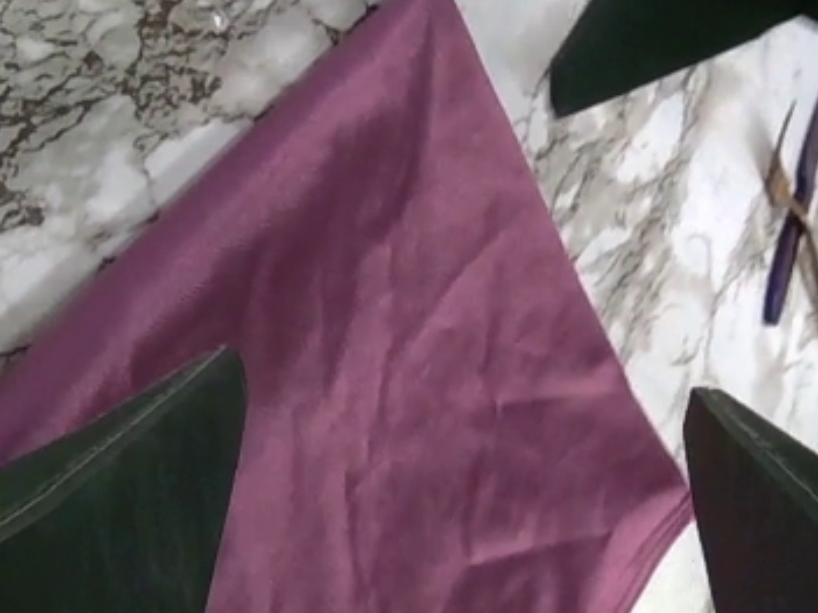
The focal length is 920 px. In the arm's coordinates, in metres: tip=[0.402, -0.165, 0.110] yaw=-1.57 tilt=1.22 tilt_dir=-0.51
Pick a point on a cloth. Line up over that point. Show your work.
Cloth: pixel (460, 504)
Spot straight below the gripper: (154, 398)
Gap right in the picture ≈ 0.109 m
Gap up in the picture ≈ -0.036 m
Picture right, in the arm's axes = (cos(yaw), sin(yaw)) = (cos(-1.57), sin(-1.57)) = (0.001, -1.000)
Picture up, in the arm's axes = (-sin(yaw), cos(yaw)) = (1.000, 0.001)
Move = gap right * picture right + gap up * picture up = 0.109 * (0.001, -1.000) + (-0.036) * (1.000, 0.001) = (-0.036, -0.109) m
Goal = tip + move = (0.402, -0.165) + (-0.036, -0.109) = (0.366, -0.274) m
Distance to move = sqrt((-0.036)^2 + (-0.109)^2) = 0.115 m
Lined up before moving (within 0.02 m)? 0.115 >= 0.02, so no
